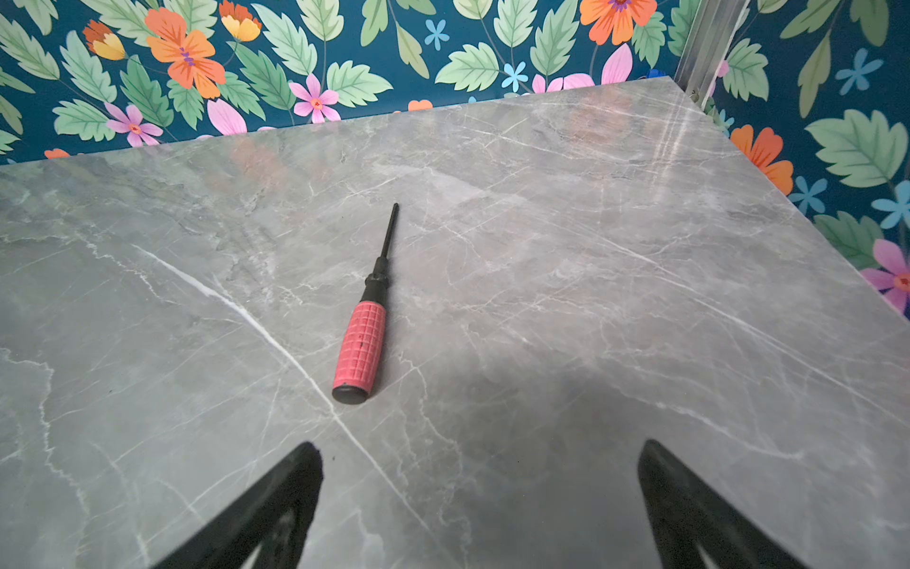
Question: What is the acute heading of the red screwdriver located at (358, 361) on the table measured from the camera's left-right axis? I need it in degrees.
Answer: 88 degrees

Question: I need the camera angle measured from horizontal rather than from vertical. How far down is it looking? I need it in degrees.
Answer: 52 degrees

